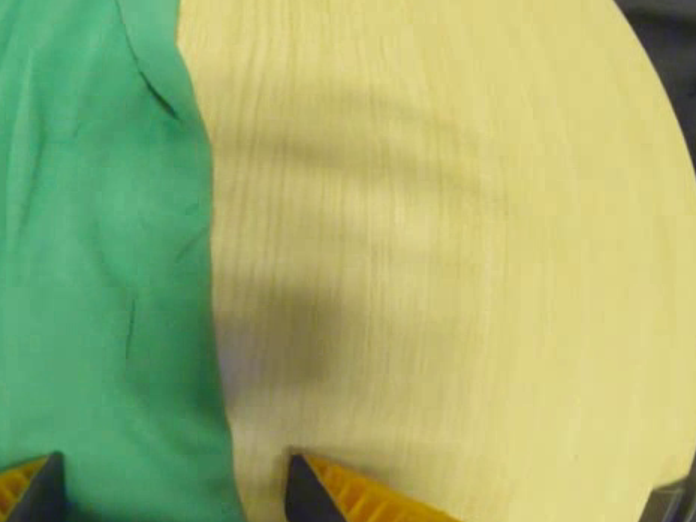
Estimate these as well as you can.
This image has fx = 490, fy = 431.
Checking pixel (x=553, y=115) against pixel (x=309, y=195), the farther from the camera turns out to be pixel (x=553, y=115).
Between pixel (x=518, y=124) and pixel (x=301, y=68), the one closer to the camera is pixel (x=301, y=68).
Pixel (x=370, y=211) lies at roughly seventeen centimetres from the camera.
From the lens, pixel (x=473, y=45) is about twenty-two centimetres away.
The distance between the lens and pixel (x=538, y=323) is nineteen centimetres.
